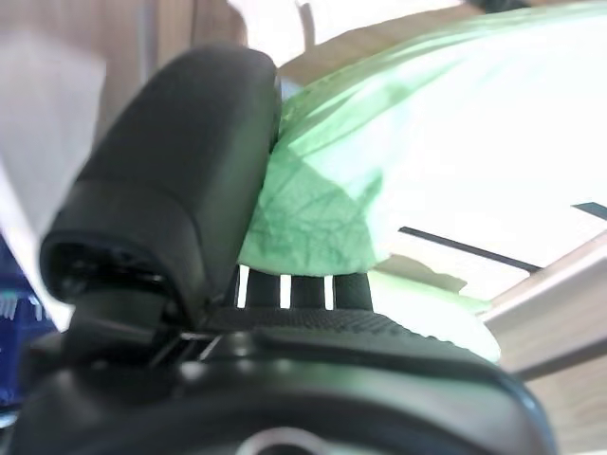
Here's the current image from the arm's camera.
Query: Find the distance between the spot at <98, 233> and the camera. Reply in plain English.
Result: The spot at <98, 233> lies at roughly 0.046 m from the camera.
Query: Find the distance between the spot at <424, 287> and the camera. Reply in plain English.
Result: The spot at <424, 287> lies at roughly 0.274 m from the camera.
Query: Find the distance between the spot at <402, 281> and the camera. Reply in plain English.
Result: The spot at <402, 281> lies at roughly 0.271 m from the camera.
